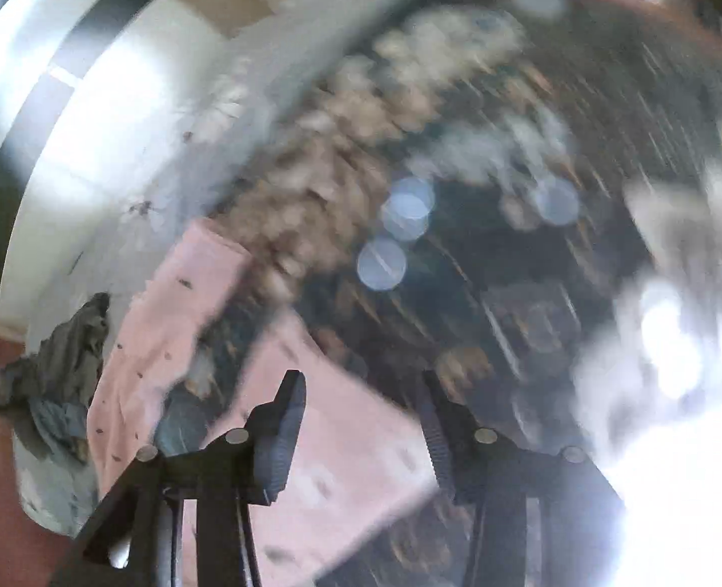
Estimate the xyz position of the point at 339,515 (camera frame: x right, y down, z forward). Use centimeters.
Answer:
(-1.5, 16.0, 18.0)

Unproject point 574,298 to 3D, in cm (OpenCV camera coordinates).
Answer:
(12.6, 0.2, 15.0)

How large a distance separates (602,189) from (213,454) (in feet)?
0.809

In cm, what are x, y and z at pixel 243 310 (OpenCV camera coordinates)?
(-11.8, 1.6, 29.2)

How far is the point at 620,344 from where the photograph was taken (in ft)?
0.420

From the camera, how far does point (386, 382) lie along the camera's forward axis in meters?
0.198

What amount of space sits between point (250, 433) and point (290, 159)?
32.1 cm

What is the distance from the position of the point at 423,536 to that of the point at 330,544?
0.244 ft

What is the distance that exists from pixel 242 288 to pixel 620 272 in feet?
1.067

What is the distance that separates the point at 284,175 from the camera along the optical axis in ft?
1.062

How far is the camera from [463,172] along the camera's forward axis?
21.1 centimetres

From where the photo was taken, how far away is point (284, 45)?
33.4 centimetres

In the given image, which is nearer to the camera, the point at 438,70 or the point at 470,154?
the point at 470,154

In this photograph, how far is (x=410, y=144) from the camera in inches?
9.61

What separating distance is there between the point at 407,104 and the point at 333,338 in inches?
9.17

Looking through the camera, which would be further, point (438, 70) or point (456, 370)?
point (438, 70)

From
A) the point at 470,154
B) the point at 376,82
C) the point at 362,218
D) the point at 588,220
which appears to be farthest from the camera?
the point at 376,82

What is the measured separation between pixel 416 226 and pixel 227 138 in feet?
0.970

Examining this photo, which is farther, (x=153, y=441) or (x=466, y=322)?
(x=153, y=441)

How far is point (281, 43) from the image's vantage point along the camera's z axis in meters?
0.338

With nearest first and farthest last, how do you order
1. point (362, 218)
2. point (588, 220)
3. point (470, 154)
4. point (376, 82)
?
1. point (588, 220)
2. point (470, 154)
3. point (362, 218)
4. point (376, 82)

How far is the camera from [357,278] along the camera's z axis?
0.232 m

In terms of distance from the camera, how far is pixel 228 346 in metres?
0.290
